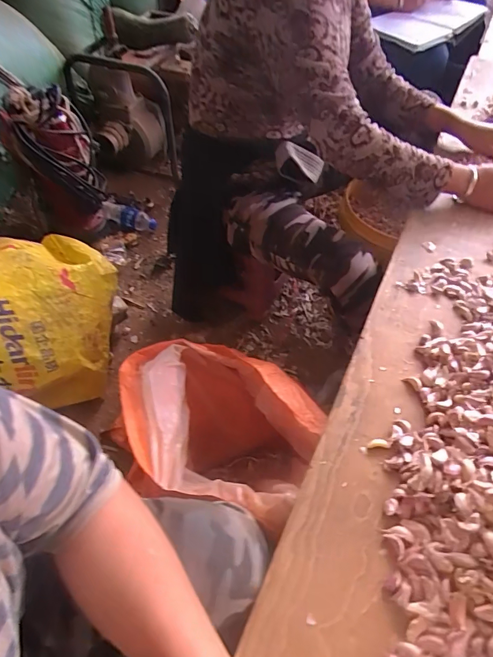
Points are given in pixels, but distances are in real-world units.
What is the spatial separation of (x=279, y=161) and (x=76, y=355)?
2.008ft

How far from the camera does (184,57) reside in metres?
1.520

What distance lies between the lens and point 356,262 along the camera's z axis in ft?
2.328

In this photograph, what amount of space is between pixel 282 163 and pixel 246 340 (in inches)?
18.86

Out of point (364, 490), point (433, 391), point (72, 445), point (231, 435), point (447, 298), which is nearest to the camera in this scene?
point (72, 445)

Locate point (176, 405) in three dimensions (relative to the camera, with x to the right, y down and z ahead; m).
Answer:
(-0.112, 0.124, 0.661)

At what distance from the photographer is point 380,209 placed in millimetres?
1055

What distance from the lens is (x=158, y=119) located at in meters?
1.613

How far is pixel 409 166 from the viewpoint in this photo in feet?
2.426

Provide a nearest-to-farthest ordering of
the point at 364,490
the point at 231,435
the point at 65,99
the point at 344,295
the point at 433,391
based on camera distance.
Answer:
the point at 364,490, the point at 433,391, the point at 344,295, the point at 231,435, the point at 65,99

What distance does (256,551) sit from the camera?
0.409 m

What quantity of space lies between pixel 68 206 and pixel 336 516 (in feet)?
3.953

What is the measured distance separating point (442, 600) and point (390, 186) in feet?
2.109

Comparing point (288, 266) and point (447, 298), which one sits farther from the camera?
point (288, 266)

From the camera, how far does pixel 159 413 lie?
0.619 m

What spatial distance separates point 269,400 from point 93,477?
0.361 metres

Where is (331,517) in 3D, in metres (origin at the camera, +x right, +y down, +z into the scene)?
(0.090, 0.202, 0.441)

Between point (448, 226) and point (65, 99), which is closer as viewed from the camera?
point (448, 226)

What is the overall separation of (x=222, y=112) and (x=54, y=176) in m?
0.551

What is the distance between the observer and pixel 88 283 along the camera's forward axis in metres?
0.948

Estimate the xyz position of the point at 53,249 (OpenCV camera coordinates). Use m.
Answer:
(-0.517, -0.210, 1.109)

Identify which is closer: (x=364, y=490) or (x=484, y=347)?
(x=364, y=490)

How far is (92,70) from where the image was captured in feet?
4.871
